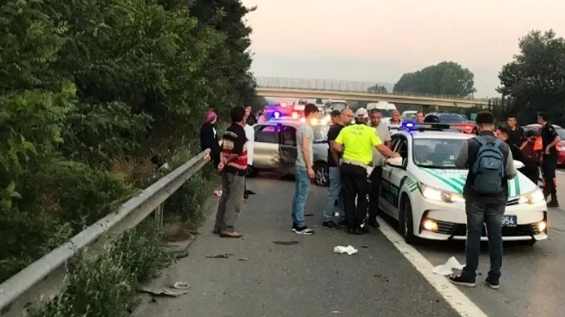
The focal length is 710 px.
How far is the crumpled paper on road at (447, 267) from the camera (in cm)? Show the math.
Endpoints: (433, 272), (456, 259)
Actual span ≈ 28.9 cm
Span in the image = √((456 − 433)² + (272 − 259)²) = 26 px
Distance = focal length × actual span / span in the image = 710 × 28.9 / 26 = 789.2 cm
